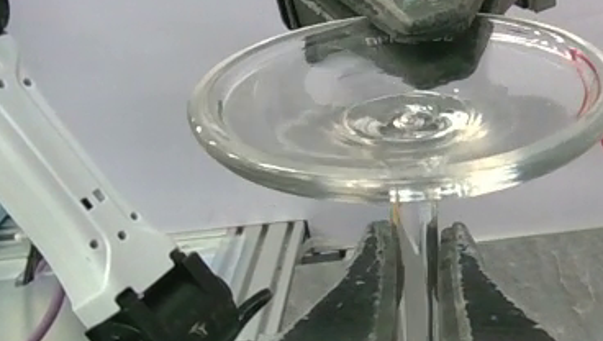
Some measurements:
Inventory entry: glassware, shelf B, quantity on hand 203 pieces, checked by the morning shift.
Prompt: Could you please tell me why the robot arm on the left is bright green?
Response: It's actually white, with black parts.

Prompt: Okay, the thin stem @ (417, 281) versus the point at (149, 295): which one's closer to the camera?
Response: The thin stem @ (417, 281)

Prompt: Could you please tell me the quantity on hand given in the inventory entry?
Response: The quantity on hand is 203 pieces.

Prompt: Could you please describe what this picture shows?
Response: A clear glass object with a round, flat disc and a narrow stem is held between dark gripper jaws, with a white robot arm at the left.

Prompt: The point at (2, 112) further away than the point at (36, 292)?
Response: No

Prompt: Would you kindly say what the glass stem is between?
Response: The glass stem is between two dark, rough-edged gripper jaws.

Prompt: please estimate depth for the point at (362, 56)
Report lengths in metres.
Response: 0.132 meters

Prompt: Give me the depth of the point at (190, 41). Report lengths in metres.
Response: 0.746 meters

